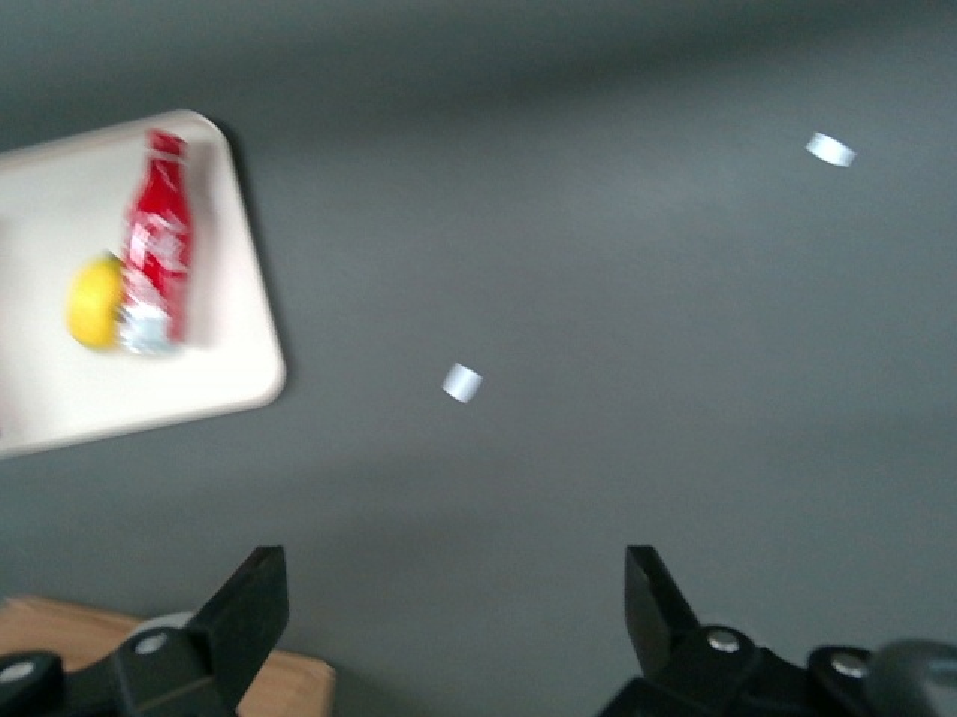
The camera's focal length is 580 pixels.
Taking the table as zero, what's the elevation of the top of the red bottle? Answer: 45 millimetres
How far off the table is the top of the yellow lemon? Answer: 47 millimetres
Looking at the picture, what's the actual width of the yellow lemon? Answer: 43 millimetres
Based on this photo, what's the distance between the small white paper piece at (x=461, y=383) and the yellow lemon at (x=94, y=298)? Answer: 323 millimetres
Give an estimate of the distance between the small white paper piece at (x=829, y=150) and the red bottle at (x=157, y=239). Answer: 579 millimetres
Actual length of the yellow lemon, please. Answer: 79 millimetres
